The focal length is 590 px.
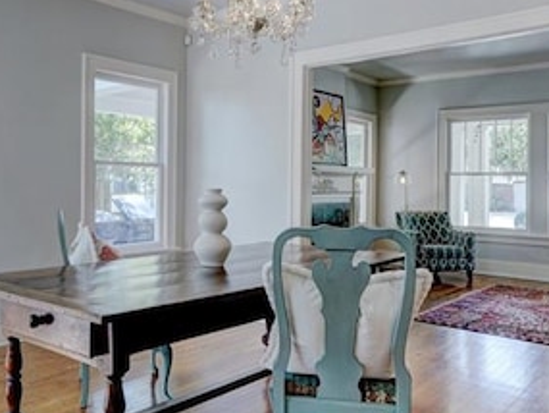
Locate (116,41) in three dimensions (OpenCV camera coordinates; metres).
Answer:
(-1.34, -1.39, 4.78)

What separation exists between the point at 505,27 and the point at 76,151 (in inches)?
121

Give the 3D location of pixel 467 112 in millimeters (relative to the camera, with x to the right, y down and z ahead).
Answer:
(2452, -1238, 8282)

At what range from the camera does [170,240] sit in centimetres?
539

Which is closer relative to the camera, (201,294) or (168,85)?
(201,294)

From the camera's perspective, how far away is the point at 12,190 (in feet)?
13.1

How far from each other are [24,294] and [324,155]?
5.65 meters

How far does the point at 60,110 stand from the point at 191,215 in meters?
1.69

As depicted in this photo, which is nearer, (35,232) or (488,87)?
(35,232)

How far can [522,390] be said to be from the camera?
3661mm

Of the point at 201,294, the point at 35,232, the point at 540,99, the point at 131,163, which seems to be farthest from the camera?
the point at 540,99

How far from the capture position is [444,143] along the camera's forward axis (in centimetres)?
842

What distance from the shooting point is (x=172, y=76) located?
5.35 m

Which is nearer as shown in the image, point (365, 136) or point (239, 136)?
point (239, 136)

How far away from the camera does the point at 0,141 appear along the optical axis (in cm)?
391

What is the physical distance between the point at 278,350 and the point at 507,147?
6782 mm

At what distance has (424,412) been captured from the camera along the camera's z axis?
3.23 meters

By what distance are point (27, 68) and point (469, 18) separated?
119 inches

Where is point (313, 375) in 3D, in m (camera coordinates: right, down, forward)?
(0.13, 0.62, 2.24)

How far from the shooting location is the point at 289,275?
7.09 feet

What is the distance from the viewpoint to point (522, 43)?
6749 mm

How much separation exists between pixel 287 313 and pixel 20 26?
10.3 feet

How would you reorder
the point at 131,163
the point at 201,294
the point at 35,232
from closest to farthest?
the point at 201,294 < the point at 35,232 < the point at 131,163
